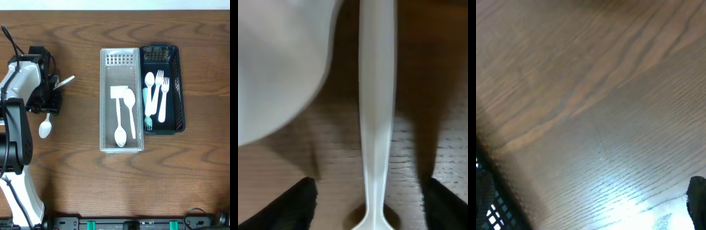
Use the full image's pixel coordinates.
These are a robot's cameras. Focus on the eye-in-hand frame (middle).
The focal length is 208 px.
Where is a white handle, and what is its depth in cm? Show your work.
Position in the image: (376, 96)
Endpoints: (360, 114), (394, 115)
Span in the image = √((394 - 360)² + (115 - 114)²) = 34 px
True span ≈ 1.2 cm
Distance from the camera = focal length × true span / span in the image = 208 × 1.2 / 34 = 7.3 cm
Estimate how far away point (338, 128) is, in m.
0.082
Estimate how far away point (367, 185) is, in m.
0.097
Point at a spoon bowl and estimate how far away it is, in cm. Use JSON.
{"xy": [244, 71], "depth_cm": 6.0}
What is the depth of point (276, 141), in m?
0.088
